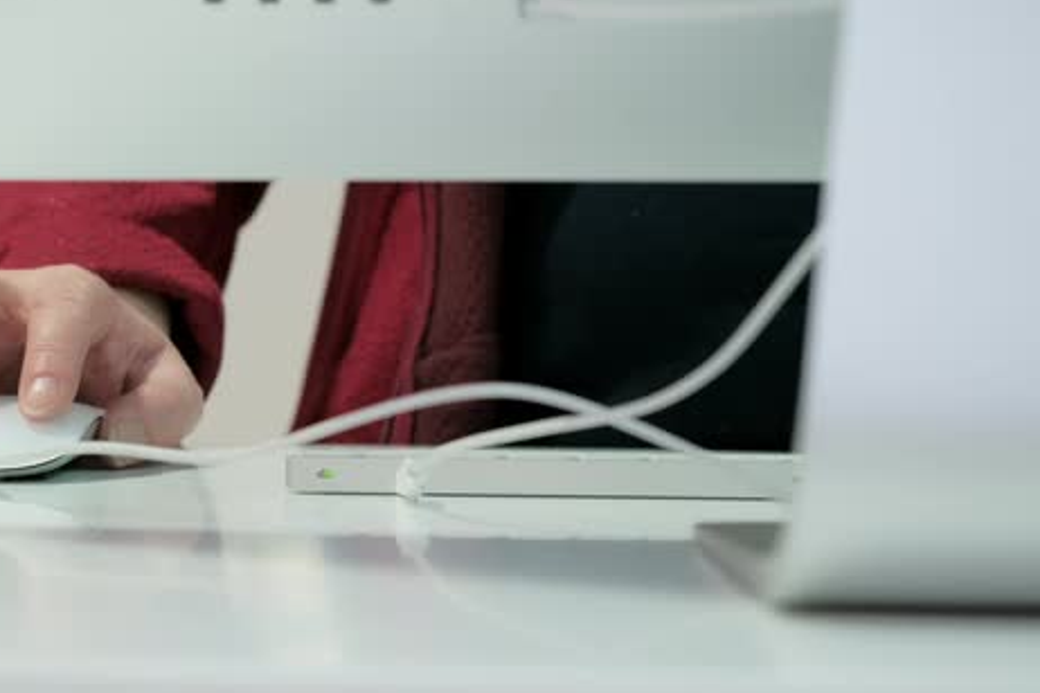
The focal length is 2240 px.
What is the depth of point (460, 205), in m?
1.033
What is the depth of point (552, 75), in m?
0.585
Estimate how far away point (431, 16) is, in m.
0.580
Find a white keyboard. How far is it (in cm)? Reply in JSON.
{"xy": [543, 473], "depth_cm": 71.1}
